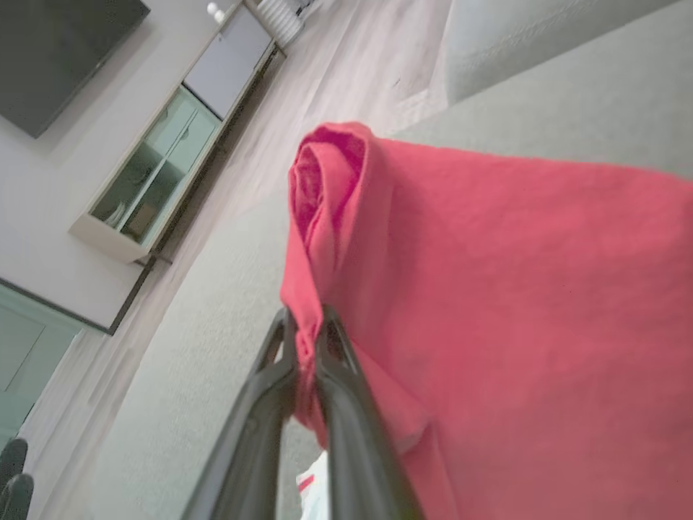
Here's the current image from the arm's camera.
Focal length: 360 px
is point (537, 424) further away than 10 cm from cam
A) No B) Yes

B)

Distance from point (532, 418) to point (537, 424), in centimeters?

0.2 cm.

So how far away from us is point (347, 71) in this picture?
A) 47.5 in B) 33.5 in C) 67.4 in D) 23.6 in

C)

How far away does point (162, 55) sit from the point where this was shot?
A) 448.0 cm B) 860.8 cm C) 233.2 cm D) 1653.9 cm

C)

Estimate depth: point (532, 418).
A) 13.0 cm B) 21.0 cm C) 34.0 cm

A)

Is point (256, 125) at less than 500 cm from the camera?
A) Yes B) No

A)

